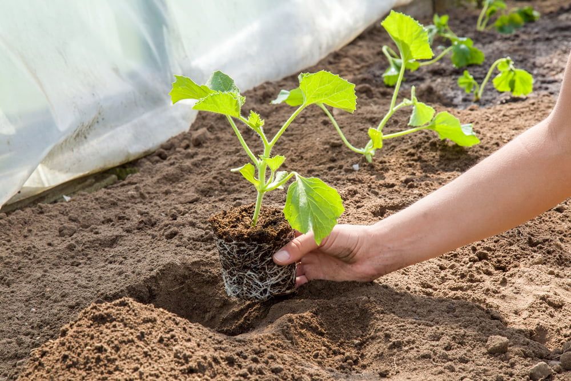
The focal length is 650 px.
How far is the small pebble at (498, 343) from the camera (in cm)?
158.6
